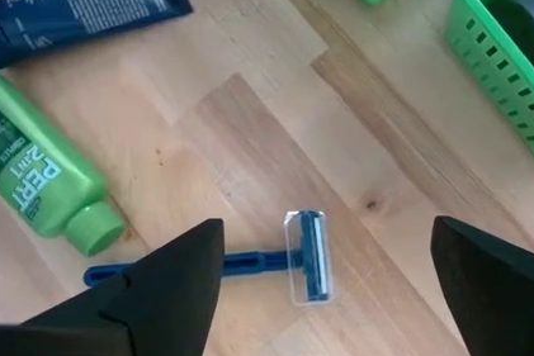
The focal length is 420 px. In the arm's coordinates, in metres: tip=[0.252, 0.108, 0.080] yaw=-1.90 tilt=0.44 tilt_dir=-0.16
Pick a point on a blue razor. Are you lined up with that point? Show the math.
Blue razor: at (305, 259)
Where the gripper would land: (336, 223)
Gap right in the image: about -0.015 m
Gap up in the image: about -0.016 m
Image right, in the arm's axes = (cos(yaw), sin(yaw)) = (cos(-1.90), sin(-1.90)) = (-0.323, -0.946)
Image up, in the arm's axes = (-sin(yaw), cos(yaw)) = (0.946, -0.323)
Move = gap right * image right + gap up * image up = -0.015 * (-0.323, -0.946) + (-0.016) * (0.946, -0.323) = (-0.010, 0.019) m
New position = tip + move = (0.252, 0.108) + (-0.010, 0.019) = (0.242, 0.127) m
Length of the move = sqrt((-0.010)^2 + 0.019^2) = 0.021 m
Lined up (within 0.02 m)? 0.021 >= 0.02, so no
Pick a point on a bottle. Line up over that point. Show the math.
Bottle: at (42, 176)
Where the gripper would land: (336, 223)
Gap right in the image: about -0.129 m
Gap up in the image: about 0.021 m
Image right, in the arm's axes = (cos(yaw), sin(yaw)) = (cos(-1.90), sin(-1.90)) = (-0.323, -0.946)
Image up, in the arm's axes = (-sin(yaw), cos(yaw)) = (0.946, -0.323)
Move = gap right * image right + gap up * image up = -0.129 * (-0.323, -0.946) + 0.021 * (0.946, -0.323) = (0.062, 0.115) m
New position = tip + move = (0.252, 0.108) + (0.062, 0.115) = (0.314, 0.223) m
Length of the move = sqrt(0.062^2 + 0.115^2) = 0.131 m
Lined up to begin with (within 0.02 m)? 0.131 >= 0.02, so no
